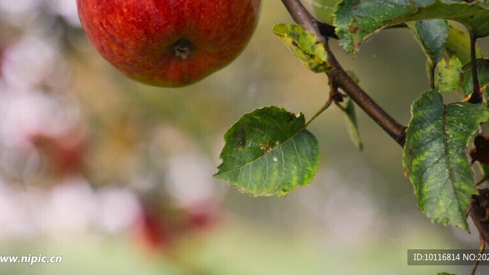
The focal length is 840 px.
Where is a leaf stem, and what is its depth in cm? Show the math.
Position in the image: (475, 72)
Endpoints: (471, 31), (476, 103)
Span in the image = sqrt((476 - 471)^2 + (103 - 31)^2) = 72 px
Actual span: about 2.8 cm
Depth = focal length * actual span / span in the image = 840 * 2.8 / 72 = 32.7 cm
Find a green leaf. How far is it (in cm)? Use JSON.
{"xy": [410, 2], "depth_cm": 27.9}
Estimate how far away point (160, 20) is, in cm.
37.8
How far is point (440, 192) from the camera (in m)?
0.300
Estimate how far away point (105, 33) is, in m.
0.391
